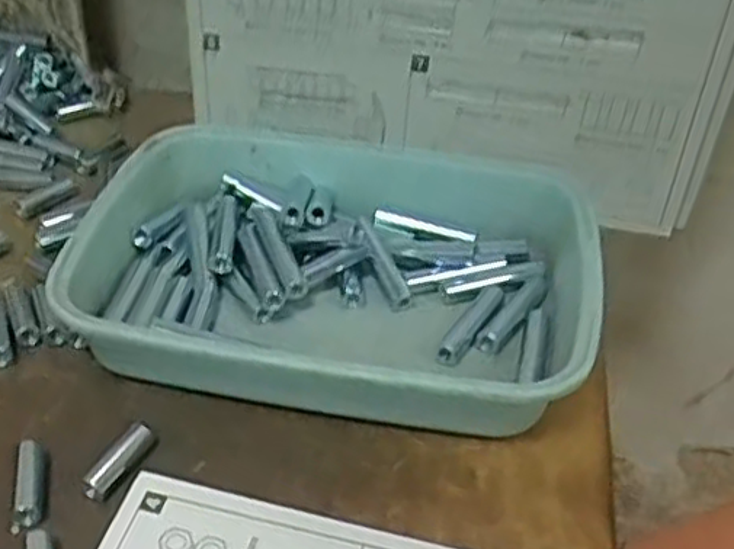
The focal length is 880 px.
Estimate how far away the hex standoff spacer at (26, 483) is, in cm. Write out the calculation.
Opposite edges: (33, 439), (26, 527)
Real span ≈ 4.7 cm
Span in pixels = √((33 − 26)² + (527 − 439)²) = 88 px
Distance = focal length × real span ÷ span in pixels = 880 × 4.7 ÷ 88 = 47.0 cm
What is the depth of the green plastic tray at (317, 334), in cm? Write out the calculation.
Opposite edges: (64, 242), (604, 320)
Real span ≈ 34.9 cm
Span in pixels = √((604 − 64)² + (320 − 242)²) = 546 px
Distance = focal length × real span ÷ span in pixels = 880 × 34.9 ÷ 546 = 56.2 cm
